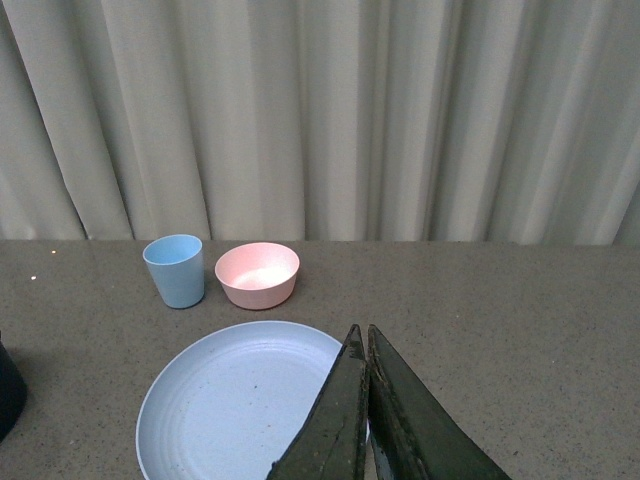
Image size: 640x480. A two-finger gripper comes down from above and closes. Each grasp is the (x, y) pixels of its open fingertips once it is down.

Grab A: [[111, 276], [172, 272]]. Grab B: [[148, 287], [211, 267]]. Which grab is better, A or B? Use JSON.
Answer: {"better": "B", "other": "slips"}

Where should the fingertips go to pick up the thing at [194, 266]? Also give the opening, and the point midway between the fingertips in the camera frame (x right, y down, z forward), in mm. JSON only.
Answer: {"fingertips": [[152, 287], [211, 268]], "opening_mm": 80, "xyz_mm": [-182, 44, 526]}

